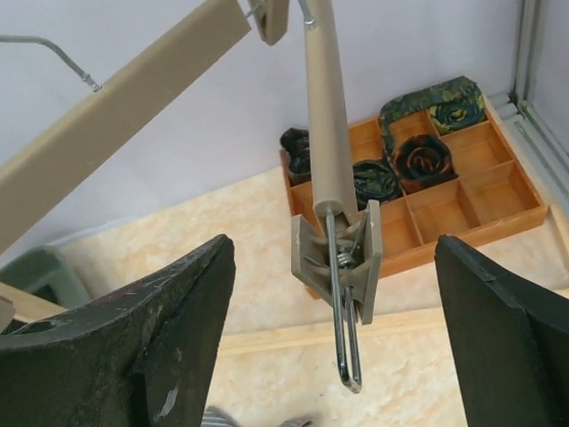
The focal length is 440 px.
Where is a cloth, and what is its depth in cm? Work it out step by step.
Pixel: (376, 186)
Endpoints: (366, 160), (380, 202)
Apparent size = √((380 - 366)² + (202 - 160)²) = 44 px
Actual size ≈ 6.9 cm
Distance = focal length · actual size / apparent size = 440 · 6.9 / 44 = 69.0 cm
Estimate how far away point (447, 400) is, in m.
0.534
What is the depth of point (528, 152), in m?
0.729
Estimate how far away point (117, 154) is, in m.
0.706
